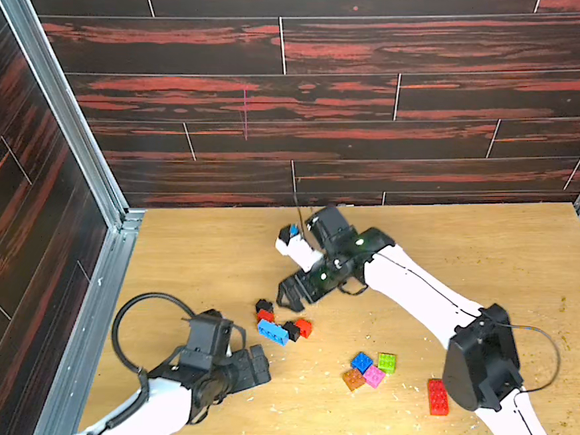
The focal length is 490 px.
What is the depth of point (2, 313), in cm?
83.2
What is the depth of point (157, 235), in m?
1.214
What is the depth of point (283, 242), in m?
0.904
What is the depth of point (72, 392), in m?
0.958
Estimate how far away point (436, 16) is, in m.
0.865
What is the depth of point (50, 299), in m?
0.972
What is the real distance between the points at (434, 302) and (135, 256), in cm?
78.7
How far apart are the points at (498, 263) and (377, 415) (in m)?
0.476
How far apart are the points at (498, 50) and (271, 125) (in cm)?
47.3
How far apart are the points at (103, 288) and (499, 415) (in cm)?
89.6
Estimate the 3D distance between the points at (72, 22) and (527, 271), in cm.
105.4
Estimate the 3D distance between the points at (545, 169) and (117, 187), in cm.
104.1
